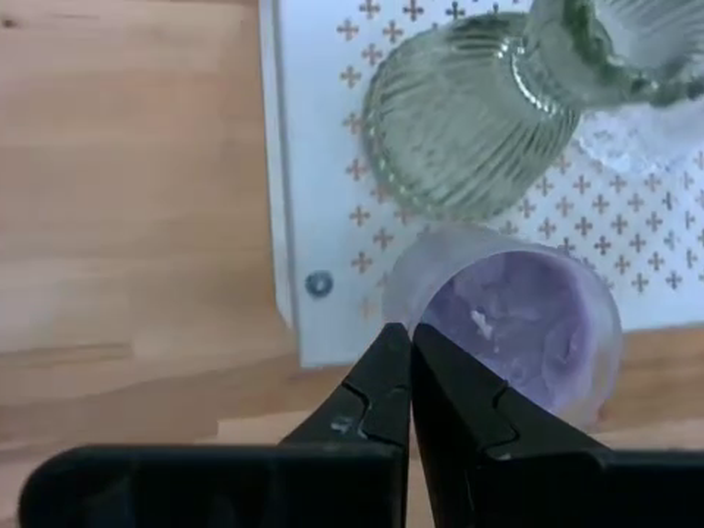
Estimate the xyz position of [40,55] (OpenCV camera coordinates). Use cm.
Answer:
(-19.0, -12.7, 29.1)

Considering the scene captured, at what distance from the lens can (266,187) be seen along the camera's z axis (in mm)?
321

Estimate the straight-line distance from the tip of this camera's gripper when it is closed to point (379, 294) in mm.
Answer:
65

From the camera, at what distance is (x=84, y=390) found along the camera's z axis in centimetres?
30.2

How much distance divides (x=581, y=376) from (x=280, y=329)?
0.754ft

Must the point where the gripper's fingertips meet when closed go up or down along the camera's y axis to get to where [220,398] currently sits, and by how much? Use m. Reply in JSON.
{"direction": "down", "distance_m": 0.070}

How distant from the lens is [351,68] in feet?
0.559

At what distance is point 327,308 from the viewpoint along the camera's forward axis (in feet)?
0.557

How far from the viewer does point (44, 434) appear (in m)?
0.298

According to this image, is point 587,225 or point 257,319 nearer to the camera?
point 587,225

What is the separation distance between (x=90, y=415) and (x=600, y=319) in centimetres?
30.4

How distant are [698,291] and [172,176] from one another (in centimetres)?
29.7

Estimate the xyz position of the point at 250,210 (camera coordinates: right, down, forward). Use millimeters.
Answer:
(-68, -36, 319)

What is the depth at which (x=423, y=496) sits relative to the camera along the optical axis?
349 millimetres

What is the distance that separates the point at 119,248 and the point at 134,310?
40 mm

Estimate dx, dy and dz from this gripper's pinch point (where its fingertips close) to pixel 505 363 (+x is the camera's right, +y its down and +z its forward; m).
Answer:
(0.028, 0.006, 0.014)

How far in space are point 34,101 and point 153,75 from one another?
71 millimetres

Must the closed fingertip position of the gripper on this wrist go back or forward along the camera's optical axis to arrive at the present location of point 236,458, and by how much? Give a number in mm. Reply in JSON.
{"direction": "back", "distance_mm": 75}

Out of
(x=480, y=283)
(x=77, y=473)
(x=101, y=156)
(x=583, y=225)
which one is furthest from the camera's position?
(x=101, y=156)

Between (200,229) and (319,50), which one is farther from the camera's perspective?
(200,229)

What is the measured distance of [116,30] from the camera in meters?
0.300

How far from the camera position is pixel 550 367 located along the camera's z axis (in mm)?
123

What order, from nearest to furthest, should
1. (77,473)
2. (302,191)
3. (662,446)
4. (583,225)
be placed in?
1. (77,473)
2. (302,191)
3. (583,225)
4. (662,446)

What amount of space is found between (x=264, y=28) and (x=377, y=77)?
0.603 ft

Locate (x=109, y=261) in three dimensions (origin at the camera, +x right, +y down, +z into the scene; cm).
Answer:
(-15.4, -0.1, 30.2)

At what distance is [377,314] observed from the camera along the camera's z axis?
0.571 ft

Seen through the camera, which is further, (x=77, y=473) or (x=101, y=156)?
(x=101, y=156)
